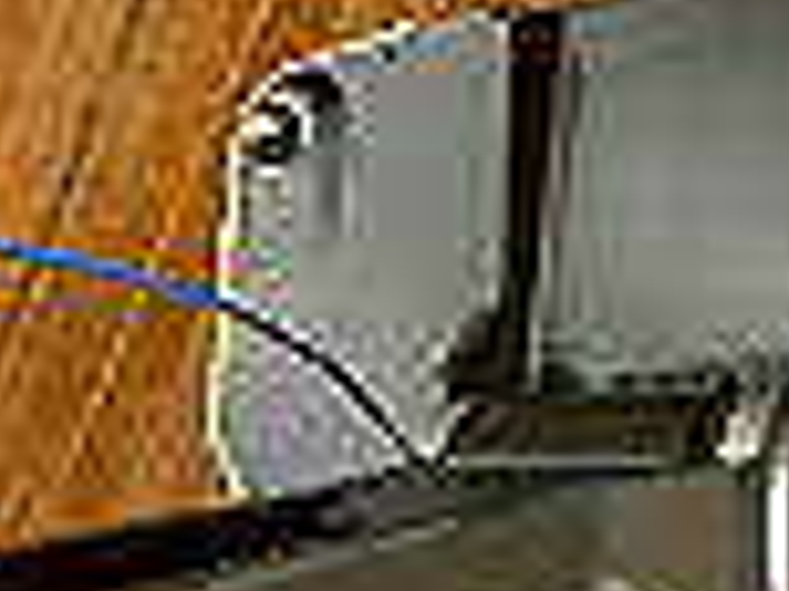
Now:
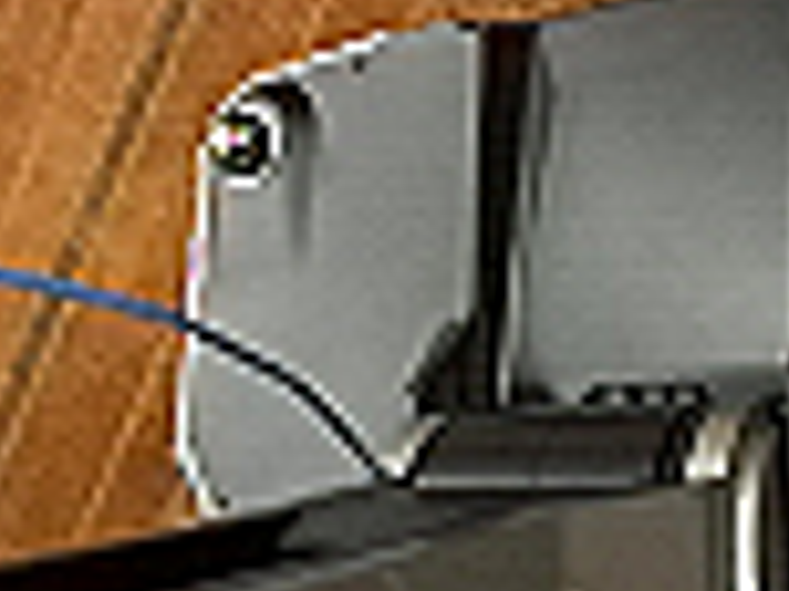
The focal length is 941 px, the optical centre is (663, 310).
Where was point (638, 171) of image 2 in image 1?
[669, 156]
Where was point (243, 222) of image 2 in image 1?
[274, 211]
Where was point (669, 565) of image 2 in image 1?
[707, 541]
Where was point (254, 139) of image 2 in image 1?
[285, 130]
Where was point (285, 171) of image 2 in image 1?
[315, 160]
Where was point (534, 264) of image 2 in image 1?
[565, 249]
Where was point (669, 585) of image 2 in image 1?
[707, 561]
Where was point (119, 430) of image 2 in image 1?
[148, 420]
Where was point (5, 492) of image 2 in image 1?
[36, 481]
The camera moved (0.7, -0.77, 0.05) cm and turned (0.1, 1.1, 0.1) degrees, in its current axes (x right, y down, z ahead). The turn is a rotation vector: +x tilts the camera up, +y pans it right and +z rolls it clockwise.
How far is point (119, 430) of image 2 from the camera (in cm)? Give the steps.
Match in image 1: (148, 420)
Lens distortion: small
Without the rotation = (148, 420) rotated by (-0.1, -1.1, -0.1) degrees = (124, 424)
Disparity in y = 424 − 430 = -6 px, too small to triangulate
Estimated depth ≈ 103.9 cm
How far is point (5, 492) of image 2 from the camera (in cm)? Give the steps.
Match in image 1: (36, 481)
Lens distortion: small
Without the rotation = (36, 481) rotated by (-0.1, -1.1, -0.1) degrees = (10, 486)
Disparity in y = 486 − 492 = -6 px, too small to triangulate
Estimated depth ≈ 110.3 cm
